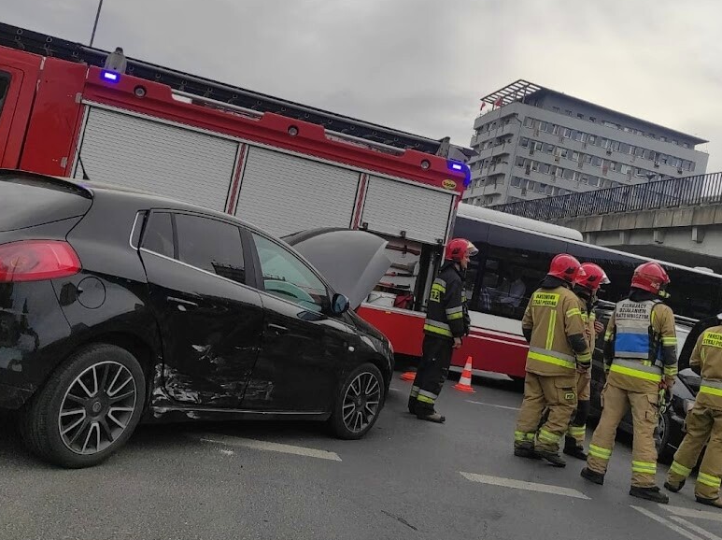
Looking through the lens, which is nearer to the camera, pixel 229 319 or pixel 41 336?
pixel 41 336

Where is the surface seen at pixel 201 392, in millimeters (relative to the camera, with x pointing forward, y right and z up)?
(5126, -989, -761)

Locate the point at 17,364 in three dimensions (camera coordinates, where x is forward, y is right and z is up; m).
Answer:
(4.15, -1.71, -0.47)

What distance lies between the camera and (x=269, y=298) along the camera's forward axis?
5.53m

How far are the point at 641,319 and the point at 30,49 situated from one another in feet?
25.8

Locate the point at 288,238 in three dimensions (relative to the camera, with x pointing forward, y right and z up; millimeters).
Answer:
(8693, -771, 334)

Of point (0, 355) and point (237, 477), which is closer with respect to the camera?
point (0, 355)

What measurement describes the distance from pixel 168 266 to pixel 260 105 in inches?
242

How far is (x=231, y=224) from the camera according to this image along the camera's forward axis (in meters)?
5.45

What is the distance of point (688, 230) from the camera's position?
25.9 metres

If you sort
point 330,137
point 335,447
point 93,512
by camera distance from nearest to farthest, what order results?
1. point 93,512
2. point 335,447
3. point 330,137

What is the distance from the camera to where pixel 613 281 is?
552 inches

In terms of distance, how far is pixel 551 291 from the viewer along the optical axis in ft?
24.5

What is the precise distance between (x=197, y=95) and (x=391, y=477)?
6.02 metres

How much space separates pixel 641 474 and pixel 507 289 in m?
6.59

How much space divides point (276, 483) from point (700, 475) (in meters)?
4.29

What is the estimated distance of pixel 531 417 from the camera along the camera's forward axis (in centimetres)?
751

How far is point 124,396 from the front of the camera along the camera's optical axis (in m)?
4.62

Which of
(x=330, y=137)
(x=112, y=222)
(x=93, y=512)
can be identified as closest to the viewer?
(x=93, y=512)

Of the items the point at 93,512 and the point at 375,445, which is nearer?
the point at 93,512

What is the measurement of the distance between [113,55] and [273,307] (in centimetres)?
562

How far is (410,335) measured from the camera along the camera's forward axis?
10.7 metres

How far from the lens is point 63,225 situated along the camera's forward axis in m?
4.43
